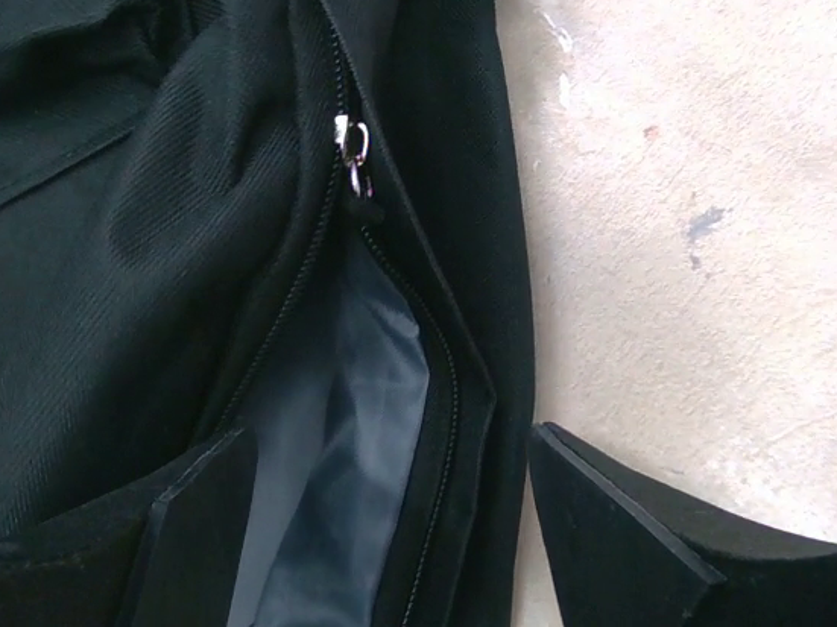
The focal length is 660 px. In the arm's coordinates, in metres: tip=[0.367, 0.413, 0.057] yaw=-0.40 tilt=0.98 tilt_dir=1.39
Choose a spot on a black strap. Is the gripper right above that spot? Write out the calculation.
Black strap: at (128, 565)
Spot straight below the gripper: (410, 431)
Offset right in the image ≈ -0.008 m
Offset up in the image ≈ -0.013 m
Image right, in the arm's axes = (cos(yaw), sin(yaw)) = (cos(-0.40), sin(-0.40)) = (0.921, -0.389)
Image up, in the arm's axes = (-sin(yaw), cos(yaw)) = (0.389, 0.921)
Move = offset right · image right + offset up · image up = -0.008 · (0.921, -0.389) + (-0.013) · (0.389, 0.921) = (-0.012, -0.009) m
Target = tip + move = (0.367, 0.413) + (-0.012, -0.009) = (0.355, 0.404) m
Distance to move = √((-0.012)² + (-0.009)²) = 0.015 m
Lined up (within 0.02 m)? 0.015 < 0.02, so yes
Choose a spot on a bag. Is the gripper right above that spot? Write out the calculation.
Bag: at (137, 231)
Spot straight below the gripper: (410, 431)
Offset right in the image ≈ -0.047 m
Offset up in the image ≈ 0.043 m
Image right, in the arm's axes = (cos(yaw), sin(yaw)) = (cos(-0.40), sin(-0.40)) = (0.921, -0.389)
Image up, in the arm's axes = (-sin(yaw), cos(yaw)) = (0.389, 0.921)
Move = offset right · image right + offset up · image up = -0.047 · (0.921, -0.389) + 0.043 · (0.389, 0.921) = (-0.027, 0.058) m
Target = tip + move = (0.367, 0.413) + (-0.027, 0.058) = (0.340, 0.471) m
Distance to move = √((-0.027)² + 0.058²) = 0.064 m
Lined up (within 0.02 m)? 0.064 ≥ 0.02, so no
